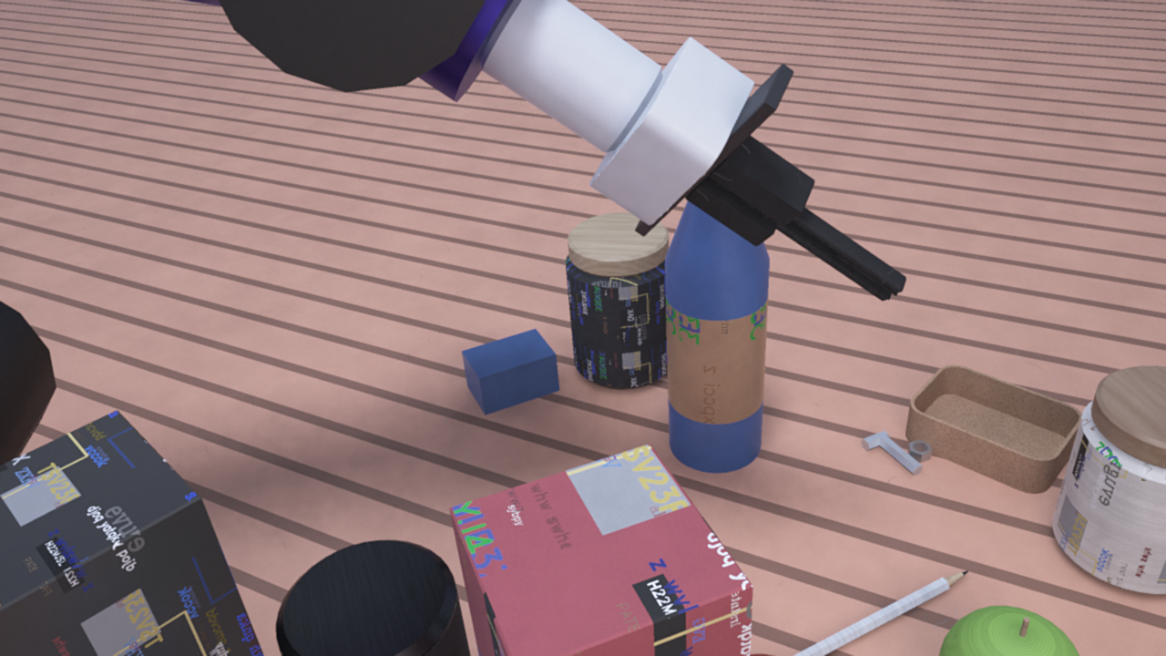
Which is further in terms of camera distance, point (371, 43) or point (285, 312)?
point (285, 312)

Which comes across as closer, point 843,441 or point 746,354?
point 746,354

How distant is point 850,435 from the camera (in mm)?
615

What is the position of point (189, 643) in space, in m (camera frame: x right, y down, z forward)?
(-0.135, 0.108, 0.322)

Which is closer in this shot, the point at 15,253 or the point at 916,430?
the point at 916,430

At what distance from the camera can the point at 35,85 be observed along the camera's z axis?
1392 mm

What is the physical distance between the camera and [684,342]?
1.798ft

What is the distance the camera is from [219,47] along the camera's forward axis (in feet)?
4.898

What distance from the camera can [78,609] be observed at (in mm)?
288

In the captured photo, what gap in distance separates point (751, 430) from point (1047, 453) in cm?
18.4

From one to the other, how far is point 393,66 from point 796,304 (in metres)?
0.463

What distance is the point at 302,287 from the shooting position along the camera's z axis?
0.829 metres

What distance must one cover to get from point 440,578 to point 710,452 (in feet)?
0.784

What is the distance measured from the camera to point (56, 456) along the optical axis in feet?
1.071

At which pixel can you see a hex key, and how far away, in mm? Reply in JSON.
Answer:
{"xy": [893, 451], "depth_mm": 590}

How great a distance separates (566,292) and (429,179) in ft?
0.954

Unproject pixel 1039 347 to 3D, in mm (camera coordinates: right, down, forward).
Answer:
(331, 14, 680)

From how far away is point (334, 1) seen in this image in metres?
0.350
